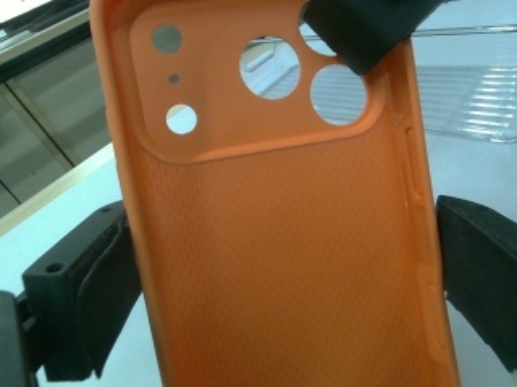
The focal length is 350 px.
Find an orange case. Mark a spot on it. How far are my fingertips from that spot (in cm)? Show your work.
Where the fingertips would meet: at (284, 216), depth ≈ 11.4 cm
Orange case: at (280, 207), depth ≈ 8.2 cm
Ahead = object depth - fingertip depth = 8.2 - 11.4 = -3.2 cm
Right of the fingertips ≈ -0.4 cm
Down from the fingertips ≈ -0.4 cm
Distance = √(ahead² + right² + down²) = √((-3.2)² + (-0.4)² + (-0.4)²) = 3.2 cm
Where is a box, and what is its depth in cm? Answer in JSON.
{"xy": [488, 42], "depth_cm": 31.6}
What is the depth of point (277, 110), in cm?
8.2
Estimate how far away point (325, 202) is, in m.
0.084
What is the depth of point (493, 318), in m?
0.069
